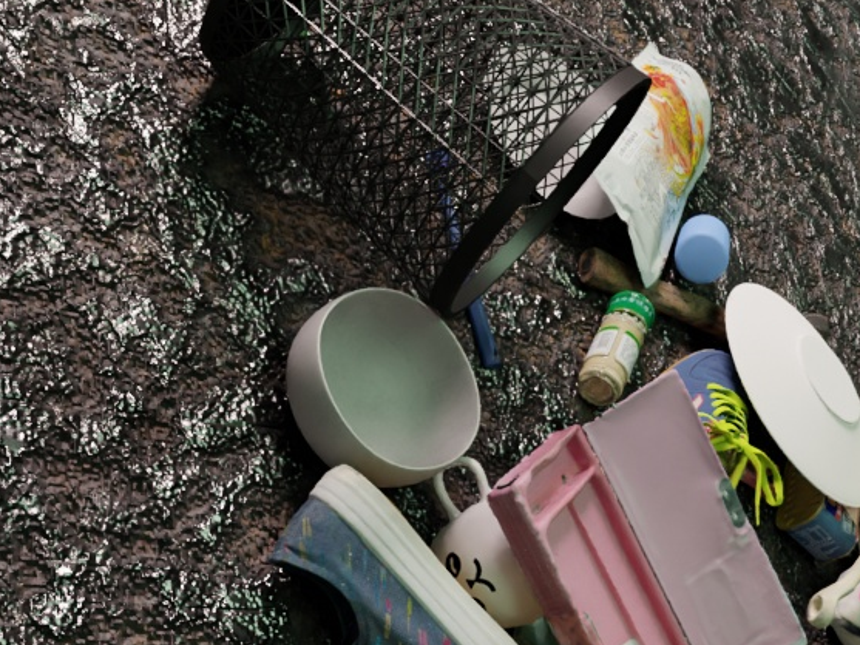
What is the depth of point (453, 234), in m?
1.09
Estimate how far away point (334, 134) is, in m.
1.05
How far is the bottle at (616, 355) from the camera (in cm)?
116.6
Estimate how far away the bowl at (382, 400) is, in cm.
93.6
